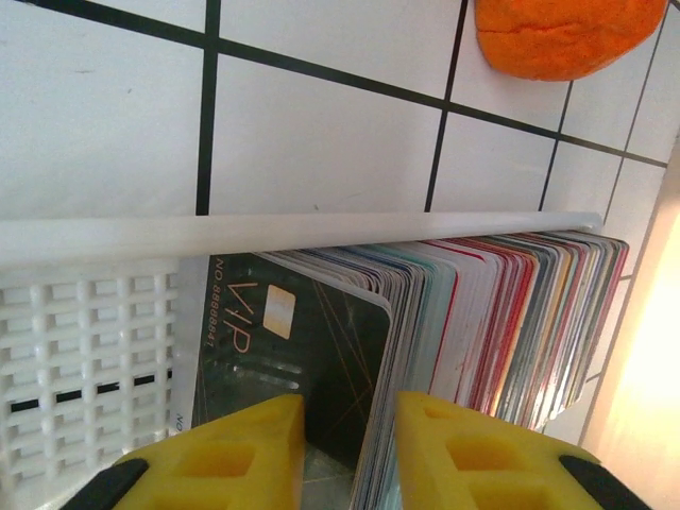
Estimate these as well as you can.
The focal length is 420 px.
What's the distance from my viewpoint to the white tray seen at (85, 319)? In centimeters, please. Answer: 10.9 cm.
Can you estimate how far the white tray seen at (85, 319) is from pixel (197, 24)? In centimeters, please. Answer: 8.3 cm.
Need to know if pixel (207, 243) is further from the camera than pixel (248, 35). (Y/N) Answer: N.
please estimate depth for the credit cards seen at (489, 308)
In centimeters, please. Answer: 12.6 cm.
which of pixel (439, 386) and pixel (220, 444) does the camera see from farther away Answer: Pixel (439, 386).
